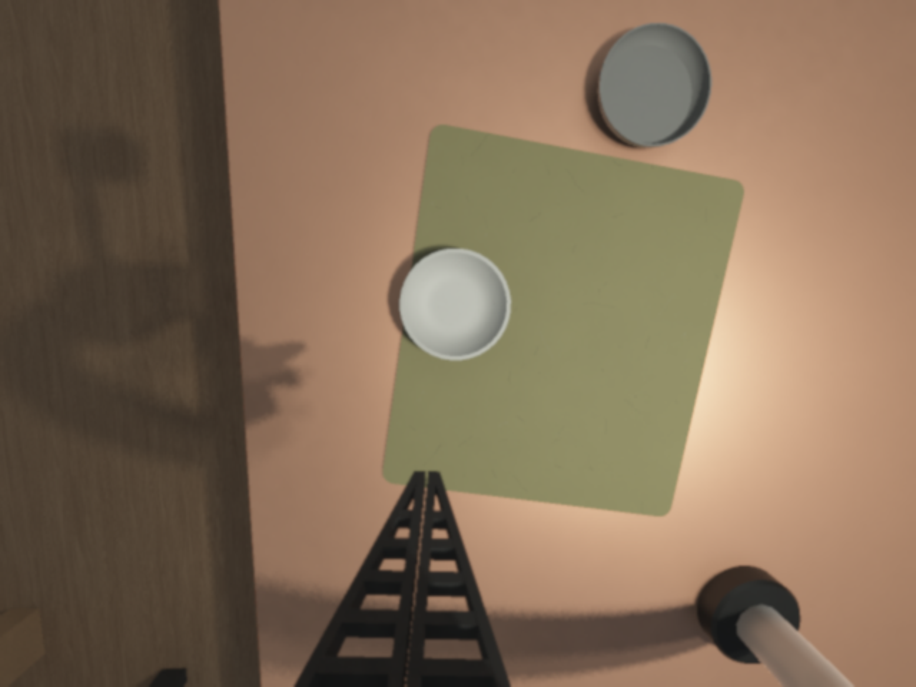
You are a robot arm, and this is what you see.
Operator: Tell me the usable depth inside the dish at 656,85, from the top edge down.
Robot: 1.2 cm.
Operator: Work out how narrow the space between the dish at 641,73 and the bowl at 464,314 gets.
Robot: 14.8 cm.
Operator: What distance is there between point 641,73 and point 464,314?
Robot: 24.9 cm.
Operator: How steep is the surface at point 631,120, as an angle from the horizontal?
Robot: 0 degrees.
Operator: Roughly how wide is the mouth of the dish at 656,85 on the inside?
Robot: 9.0 cm.
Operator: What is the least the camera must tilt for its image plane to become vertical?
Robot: 83 degrees.
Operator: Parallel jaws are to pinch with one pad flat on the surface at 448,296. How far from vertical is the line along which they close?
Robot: 0 degrees.
